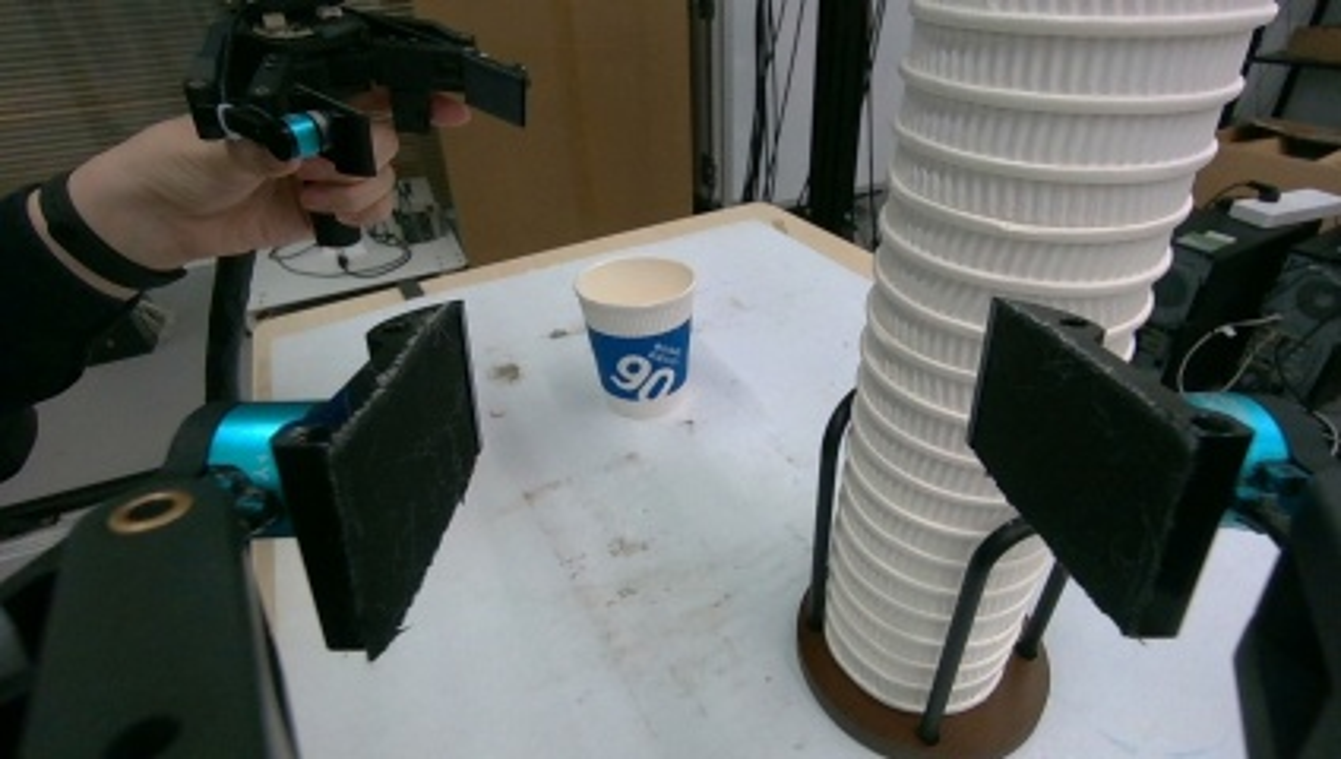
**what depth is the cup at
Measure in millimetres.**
455 millimeters

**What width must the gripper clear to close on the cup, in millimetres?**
63 millimeters

